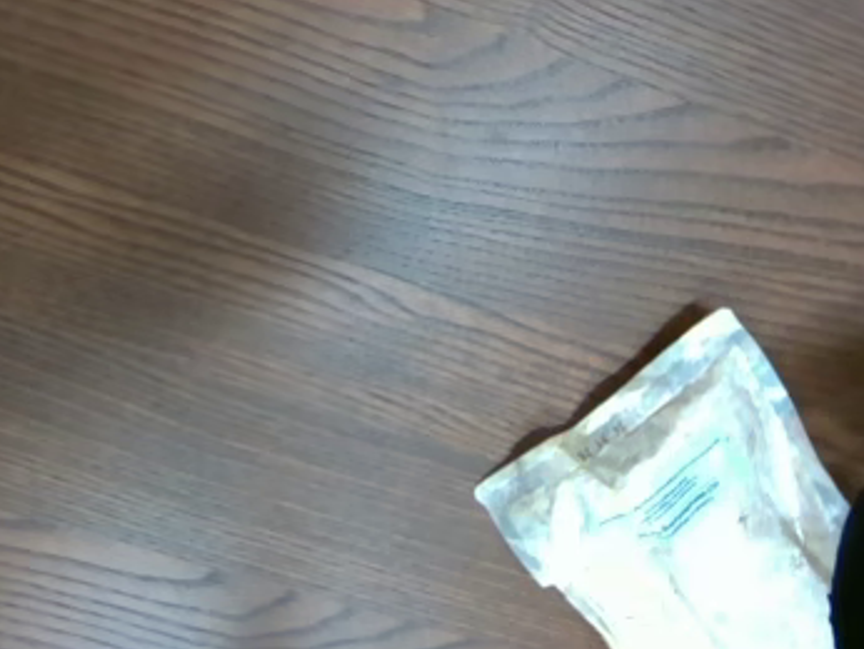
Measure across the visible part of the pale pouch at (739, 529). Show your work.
Physical span ≈ 13.9 cm
Endpoints: (599, 633), (822, 469)
Apparent span = √((822 − 599)² + (633 − 469)²) = 277 px
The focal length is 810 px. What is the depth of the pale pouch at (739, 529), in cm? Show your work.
Distance = focal length × physical span ÷ apparent span = 810 × 13.9 ÷ 277 = 40.6 cm
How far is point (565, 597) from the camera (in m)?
0.385
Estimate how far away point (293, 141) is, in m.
0.368
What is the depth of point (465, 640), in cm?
40.8
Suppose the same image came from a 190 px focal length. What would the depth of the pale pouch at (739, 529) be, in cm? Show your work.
Distance = focal length × physical span ÷ apparent span = 190 × 13.9 ÷ 277 = 9.5 cm
